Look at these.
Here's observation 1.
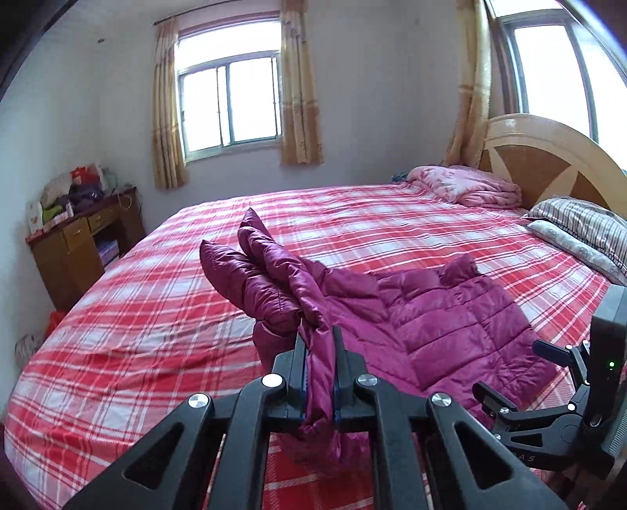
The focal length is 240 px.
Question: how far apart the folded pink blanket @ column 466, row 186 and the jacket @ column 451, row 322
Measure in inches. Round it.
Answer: It's about 39in.

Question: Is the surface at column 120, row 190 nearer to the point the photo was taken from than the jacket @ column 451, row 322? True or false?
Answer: False

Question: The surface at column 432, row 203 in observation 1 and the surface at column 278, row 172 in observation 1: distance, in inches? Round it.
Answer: About 62in.

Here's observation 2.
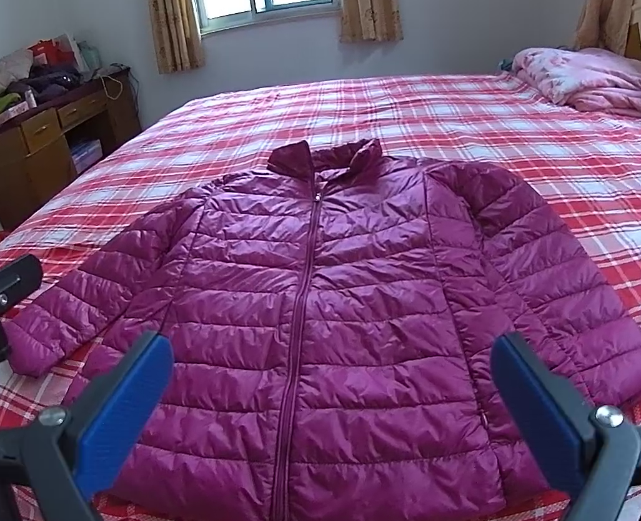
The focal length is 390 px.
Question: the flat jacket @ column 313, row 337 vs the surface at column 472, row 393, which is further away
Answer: The flat jacket @ column 313, row 337 is the farther one.

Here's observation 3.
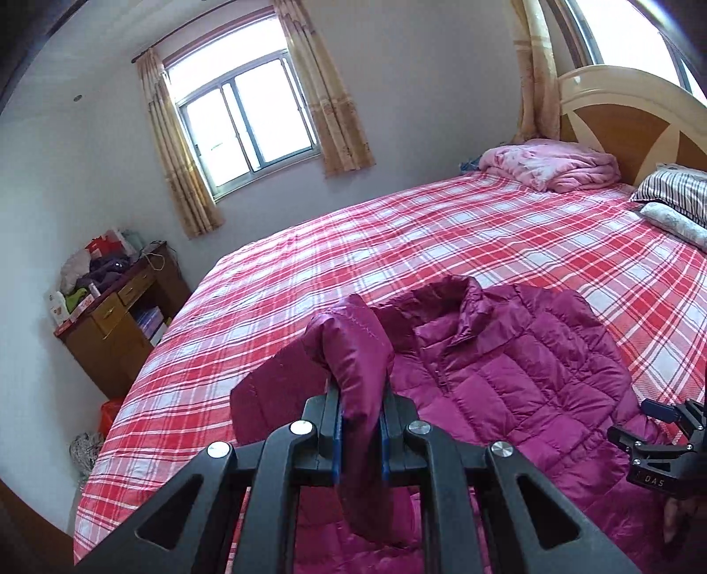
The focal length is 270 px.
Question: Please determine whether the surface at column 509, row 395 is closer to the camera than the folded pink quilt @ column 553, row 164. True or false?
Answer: True

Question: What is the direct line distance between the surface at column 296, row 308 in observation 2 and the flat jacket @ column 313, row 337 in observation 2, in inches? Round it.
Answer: About 2in apart.

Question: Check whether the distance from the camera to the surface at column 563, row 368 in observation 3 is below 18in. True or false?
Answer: True

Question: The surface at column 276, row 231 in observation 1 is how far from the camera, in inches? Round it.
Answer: Its depth is about 30in.

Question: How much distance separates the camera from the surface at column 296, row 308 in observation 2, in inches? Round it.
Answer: That's 15in.

